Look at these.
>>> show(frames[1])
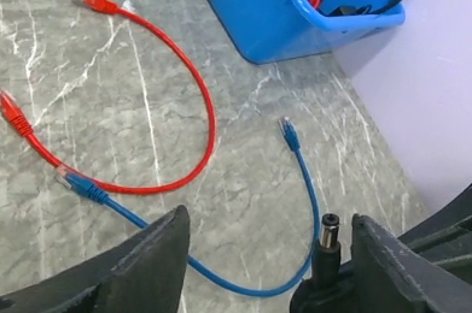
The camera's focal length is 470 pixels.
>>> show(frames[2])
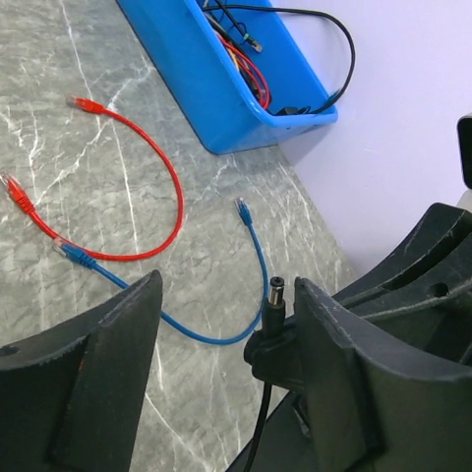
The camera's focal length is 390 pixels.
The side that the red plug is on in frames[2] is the left.
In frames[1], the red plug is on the left.
